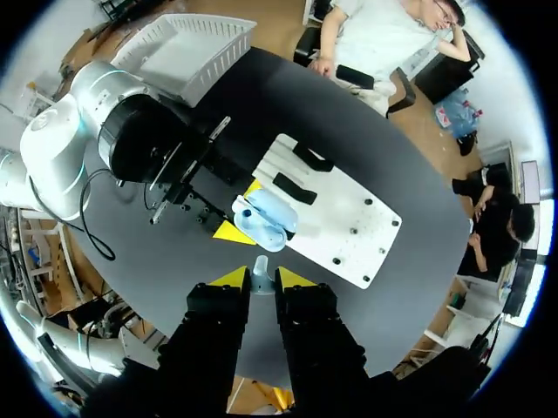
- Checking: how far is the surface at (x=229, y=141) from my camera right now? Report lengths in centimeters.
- 31.0 centimeters.
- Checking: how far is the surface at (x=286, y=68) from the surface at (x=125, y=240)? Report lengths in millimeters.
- 504 millimeters.
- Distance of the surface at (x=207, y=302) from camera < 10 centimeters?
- Yes.
